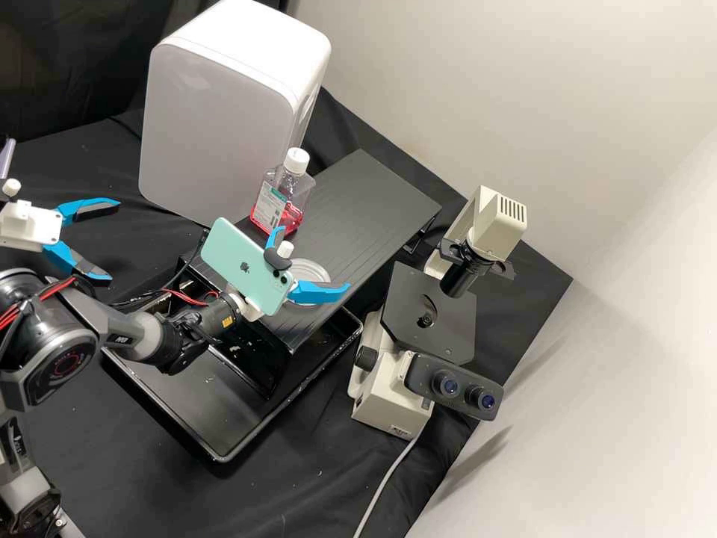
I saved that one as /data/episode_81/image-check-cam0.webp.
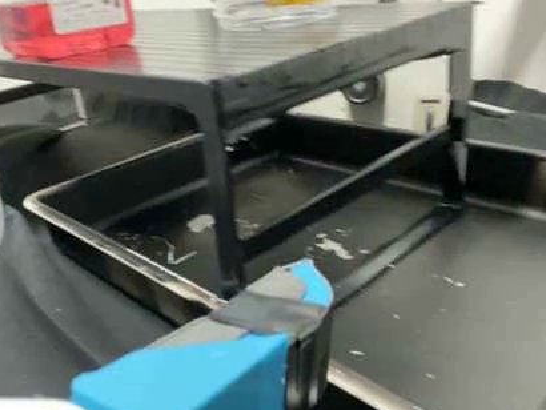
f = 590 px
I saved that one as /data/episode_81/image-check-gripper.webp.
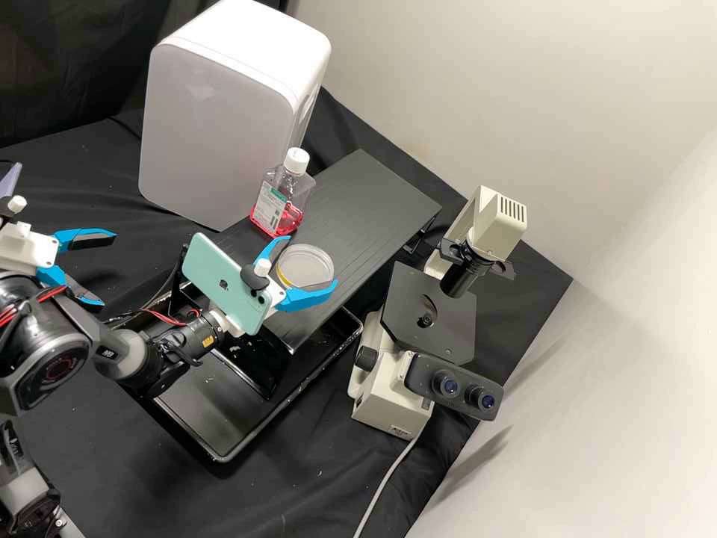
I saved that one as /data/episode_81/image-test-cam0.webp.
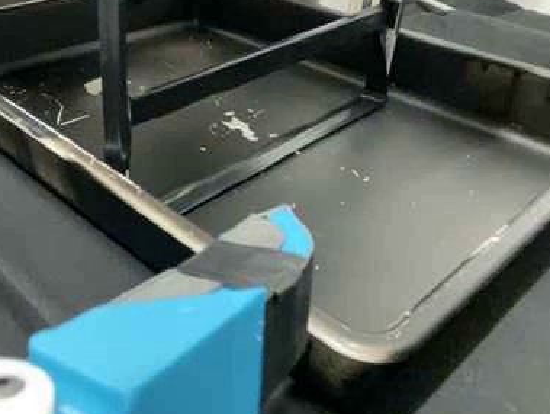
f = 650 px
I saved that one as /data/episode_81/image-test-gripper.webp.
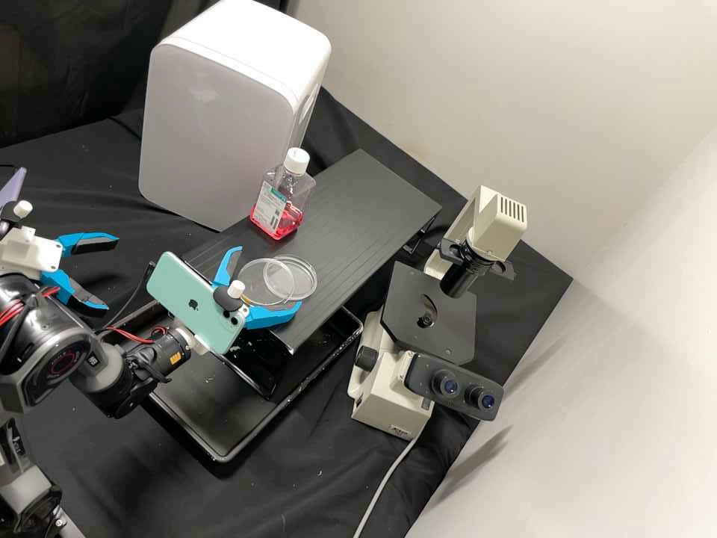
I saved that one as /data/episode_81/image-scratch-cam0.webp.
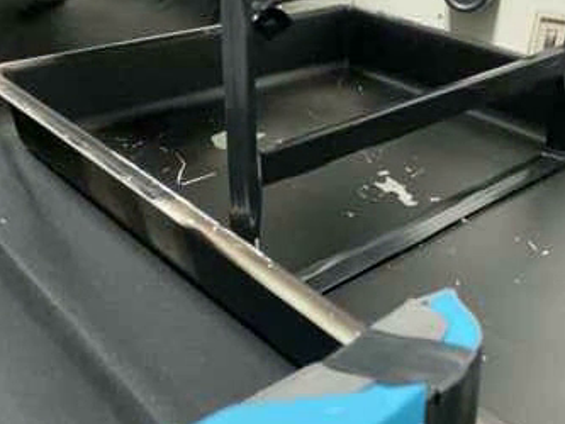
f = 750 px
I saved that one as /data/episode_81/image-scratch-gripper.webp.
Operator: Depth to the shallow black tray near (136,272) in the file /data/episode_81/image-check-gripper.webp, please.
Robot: The shallow black tray near (136,272) in the file /data/episode_81/image-check-gripper.webp sits about 346 mm away.
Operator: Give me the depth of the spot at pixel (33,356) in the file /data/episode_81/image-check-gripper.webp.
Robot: It's roughly 334 mm from the lens.
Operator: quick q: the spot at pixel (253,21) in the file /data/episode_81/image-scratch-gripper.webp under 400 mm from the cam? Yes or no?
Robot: Yes.
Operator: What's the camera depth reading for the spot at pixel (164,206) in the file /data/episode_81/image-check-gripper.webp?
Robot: About 519 mm.
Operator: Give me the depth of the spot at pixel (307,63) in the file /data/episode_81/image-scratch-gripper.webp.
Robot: Estimated at 577 mm.
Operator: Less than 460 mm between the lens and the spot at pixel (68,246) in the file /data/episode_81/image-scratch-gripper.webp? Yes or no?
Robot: Yes.
